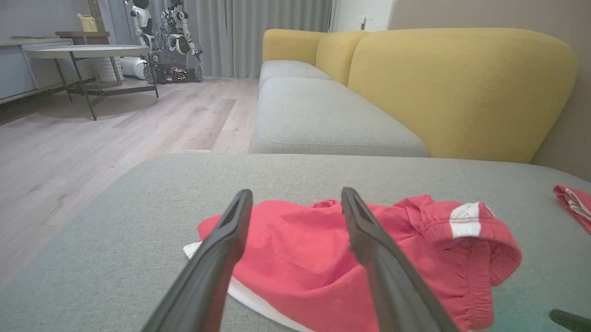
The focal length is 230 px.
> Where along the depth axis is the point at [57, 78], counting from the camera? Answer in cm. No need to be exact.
182 cm.
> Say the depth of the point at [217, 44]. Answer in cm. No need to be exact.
Close to 329 cm.
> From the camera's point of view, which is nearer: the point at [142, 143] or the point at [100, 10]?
It's the point at [142, 143].
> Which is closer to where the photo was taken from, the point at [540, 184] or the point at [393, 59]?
The point at [540, 184] is the nearer one.
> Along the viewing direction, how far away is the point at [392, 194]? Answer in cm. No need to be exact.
About 36 cm.
